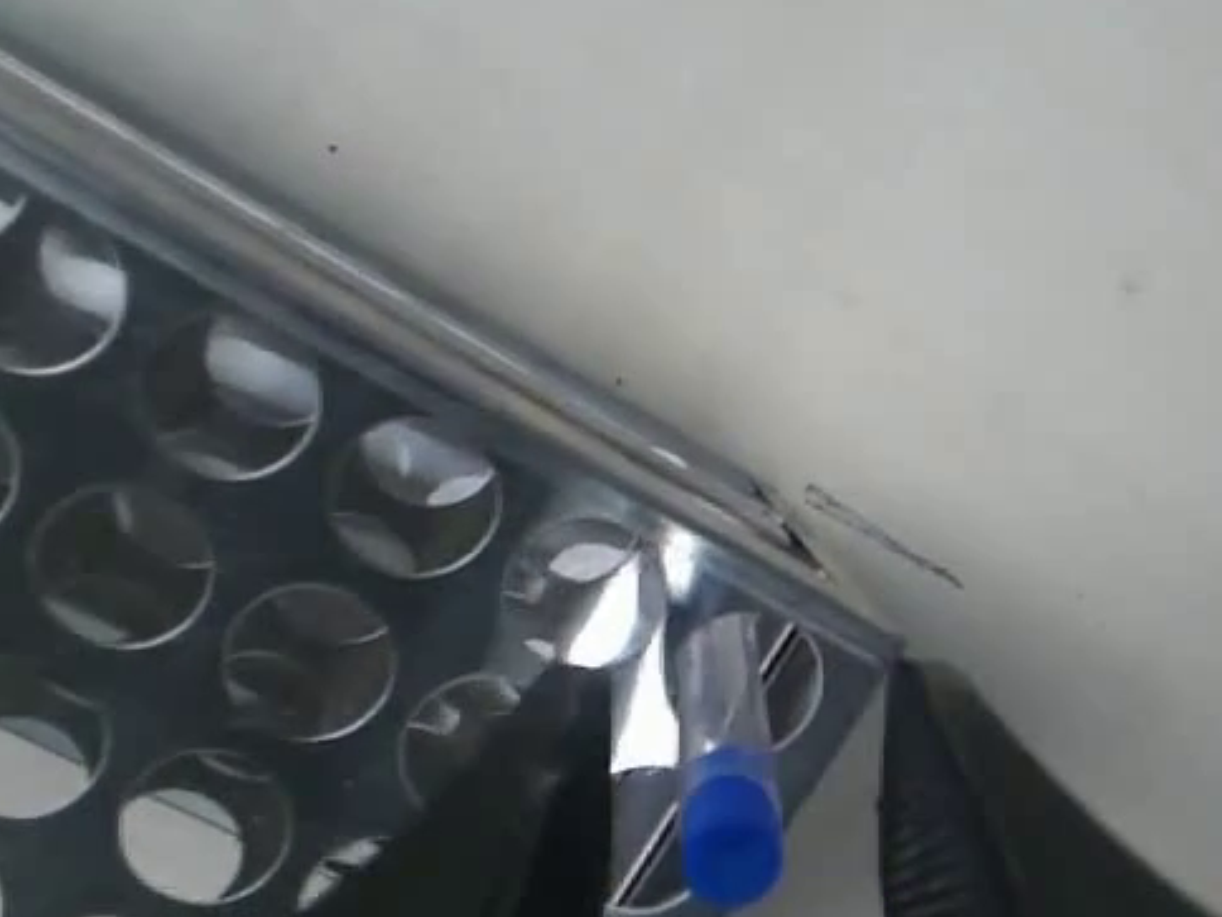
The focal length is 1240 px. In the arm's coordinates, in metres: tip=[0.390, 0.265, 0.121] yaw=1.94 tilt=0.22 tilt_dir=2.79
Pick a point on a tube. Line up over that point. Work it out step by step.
Tube: pixel (725, 784)
Going straight down, the gripper lands at: (690, 571)
Gap right in the picture ~ 0.001 m
Gap up in the picture ~ -0.017 m
Picture right, in the arm's axes = (cos(yaw), sin(yaw)) = (cos(1.94), sin(1.94)) = (-0.361, 0.933)
Picture up, in the arm's axes = (-sin(yaw), cos(yaw)) = (-0.933, -0.361)
Move = gap right * picture right + gap up * picture up = 0.001 * (-0.361, 0.933) + (-0.017) * (-0.933, -0.361) = (0.016, 0.007) m
Target = tip + move = (0.390, 0.265) + (0.016, 0.007) = (0.406, 0.272) m
Length of the move = sqrt(0.016**2 + 0.007**2) = 0.017 m
Lined up before the move (within 0.02 m)? 0.017 < 0.02, so yes
